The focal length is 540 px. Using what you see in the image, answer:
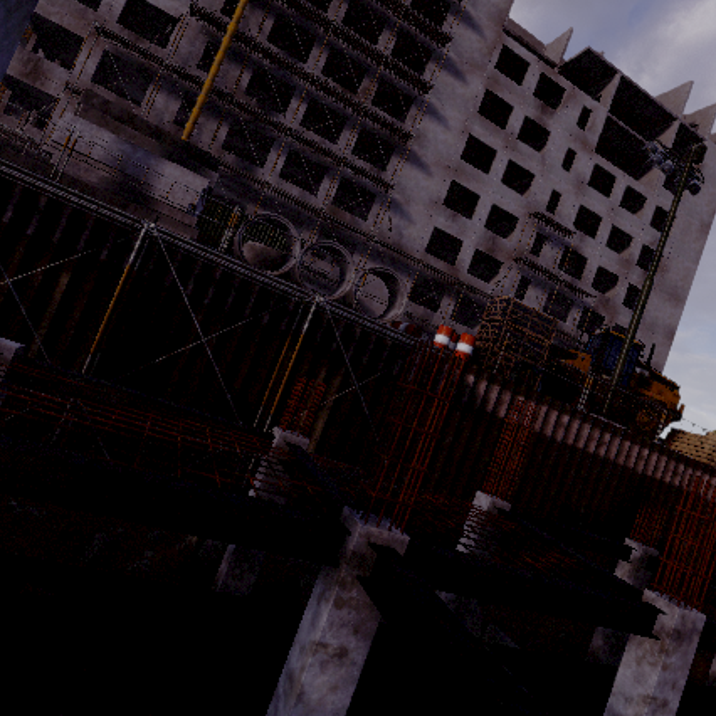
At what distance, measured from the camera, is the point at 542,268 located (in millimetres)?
42914

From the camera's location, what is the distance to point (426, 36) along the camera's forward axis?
131 feet

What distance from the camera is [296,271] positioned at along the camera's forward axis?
1526 centimetres

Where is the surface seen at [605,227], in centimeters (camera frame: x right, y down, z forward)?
(2241, -1176, 4642)

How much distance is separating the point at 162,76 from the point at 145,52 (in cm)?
161

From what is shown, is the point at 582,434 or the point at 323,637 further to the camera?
the point at 582,434

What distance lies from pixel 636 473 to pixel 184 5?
37.8 m

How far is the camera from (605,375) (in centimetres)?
2259

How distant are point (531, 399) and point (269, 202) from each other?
87.9 ft

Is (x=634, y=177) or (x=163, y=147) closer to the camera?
(x=163, y=147)

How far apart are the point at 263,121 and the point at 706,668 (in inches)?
1476

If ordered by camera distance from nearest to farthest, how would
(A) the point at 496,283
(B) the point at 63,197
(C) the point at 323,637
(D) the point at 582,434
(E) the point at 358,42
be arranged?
(C) the point at 323,637 → (B) the point at 63,197 → (D) the point at 582,434 → (E) the point at 358,42 → (A) the point at 496,283

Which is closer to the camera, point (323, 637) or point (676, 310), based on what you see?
point (323, 637)

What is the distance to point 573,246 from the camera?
45.5 m

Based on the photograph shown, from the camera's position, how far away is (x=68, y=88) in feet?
109

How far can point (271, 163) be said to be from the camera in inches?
1481

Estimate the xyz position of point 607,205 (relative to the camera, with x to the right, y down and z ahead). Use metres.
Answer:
(22.52, -13.70, 46.30)

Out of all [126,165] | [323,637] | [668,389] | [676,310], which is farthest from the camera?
[676,310]

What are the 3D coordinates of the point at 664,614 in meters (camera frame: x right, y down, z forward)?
(4.33, 3.61, 7.20)

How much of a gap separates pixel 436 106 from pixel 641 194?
2162 centimetres

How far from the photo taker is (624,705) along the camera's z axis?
736 centimetres

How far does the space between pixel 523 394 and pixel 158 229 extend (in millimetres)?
11606

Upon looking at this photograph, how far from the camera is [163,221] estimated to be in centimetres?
1705
